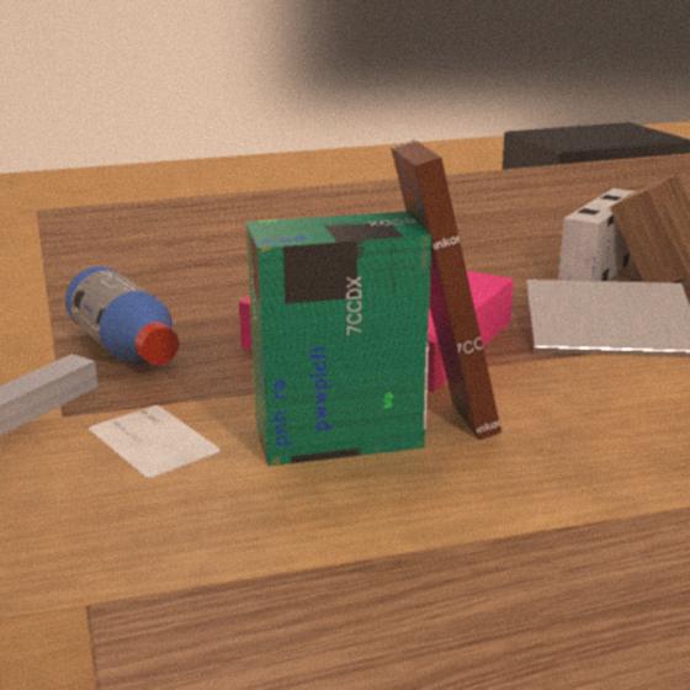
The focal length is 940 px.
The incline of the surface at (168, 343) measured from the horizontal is 90°.
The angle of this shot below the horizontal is 23°.
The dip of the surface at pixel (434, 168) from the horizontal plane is 89°.
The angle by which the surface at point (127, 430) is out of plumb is 90°.
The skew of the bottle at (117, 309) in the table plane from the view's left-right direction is 55°.
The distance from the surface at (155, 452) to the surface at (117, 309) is 6 in.
